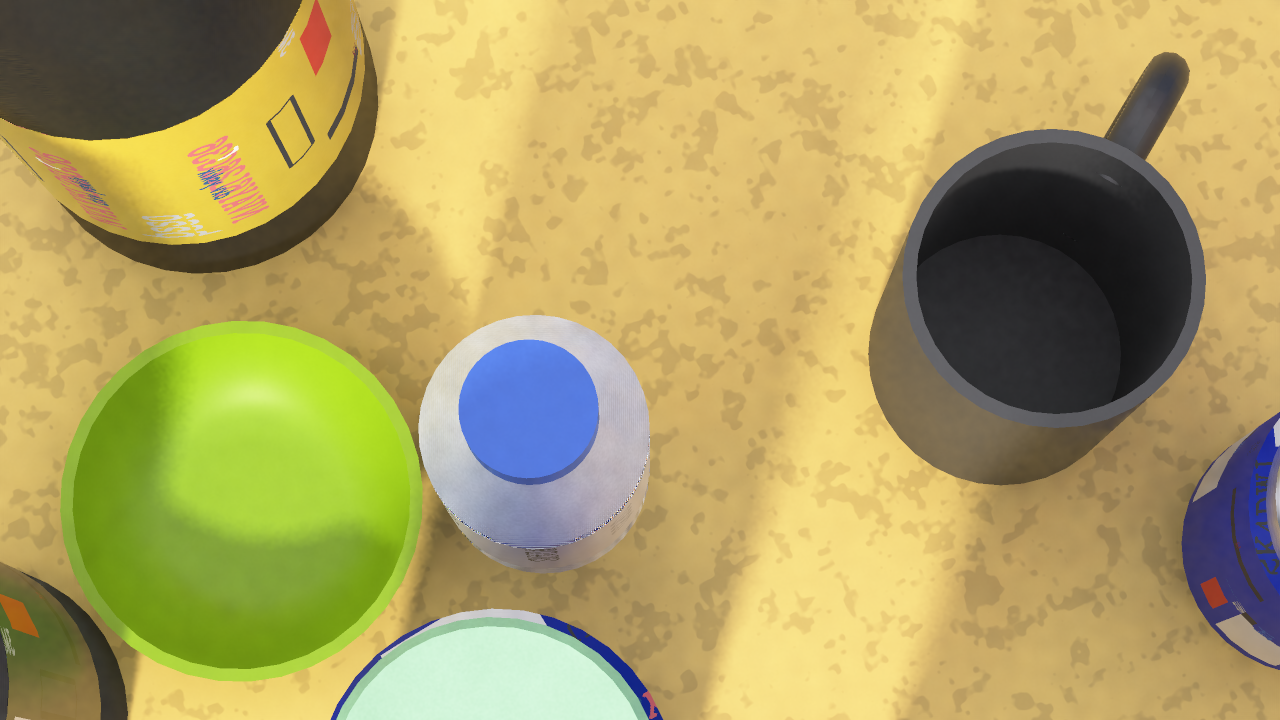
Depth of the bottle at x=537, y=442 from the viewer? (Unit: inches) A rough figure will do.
27 inches

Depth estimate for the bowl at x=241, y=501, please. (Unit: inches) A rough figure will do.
32 inches

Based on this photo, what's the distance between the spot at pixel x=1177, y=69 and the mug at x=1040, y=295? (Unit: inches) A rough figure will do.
4 inches

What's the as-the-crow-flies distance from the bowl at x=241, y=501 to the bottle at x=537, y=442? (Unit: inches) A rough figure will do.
5 inches

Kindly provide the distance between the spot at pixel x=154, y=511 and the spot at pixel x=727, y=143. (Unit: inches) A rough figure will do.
7 inches

